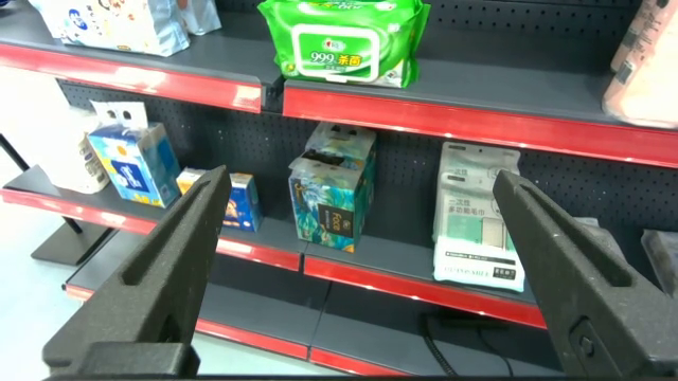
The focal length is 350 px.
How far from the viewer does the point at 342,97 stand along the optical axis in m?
0.469

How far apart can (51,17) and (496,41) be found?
733mm

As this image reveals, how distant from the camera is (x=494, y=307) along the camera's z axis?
26.32 inches

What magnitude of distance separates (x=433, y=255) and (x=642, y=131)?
1.391ft

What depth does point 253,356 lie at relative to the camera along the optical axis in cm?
101.5

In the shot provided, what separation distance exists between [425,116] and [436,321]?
28.85 inches

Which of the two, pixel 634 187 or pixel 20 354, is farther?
pixel 20 354

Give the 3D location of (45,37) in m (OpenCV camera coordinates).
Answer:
(-0.507, -0.273, 0.594)

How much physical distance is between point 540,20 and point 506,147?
27.7 cm

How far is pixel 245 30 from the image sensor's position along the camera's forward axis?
632 mm

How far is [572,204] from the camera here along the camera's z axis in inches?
31.73

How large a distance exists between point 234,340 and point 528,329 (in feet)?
2.741

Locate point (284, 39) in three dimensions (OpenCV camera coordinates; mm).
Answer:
(-73, -206, 457)

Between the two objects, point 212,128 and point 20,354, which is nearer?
point 212,128

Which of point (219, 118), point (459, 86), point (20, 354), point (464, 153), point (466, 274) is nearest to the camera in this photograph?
point (459, 86)

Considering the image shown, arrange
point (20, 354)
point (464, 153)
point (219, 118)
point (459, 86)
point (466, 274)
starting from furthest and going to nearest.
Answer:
point (20, 354), point (219, 118), point (464, 153), point (466, 274), point (459, 86)

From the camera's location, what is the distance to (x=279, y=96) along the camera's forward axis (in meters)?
0.494

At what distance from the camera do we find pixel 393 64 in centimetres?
45.0

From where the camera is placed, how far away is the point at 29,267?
1297 mm

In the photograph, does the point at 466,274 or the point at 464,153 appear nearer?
the point at 466,274

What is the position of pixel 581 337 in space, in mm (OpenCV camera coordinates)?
(54, 32, 79)

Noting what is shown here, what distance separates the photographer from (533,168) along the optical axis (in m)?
0.777

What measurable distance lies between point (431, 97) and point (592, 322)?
1.338 ft
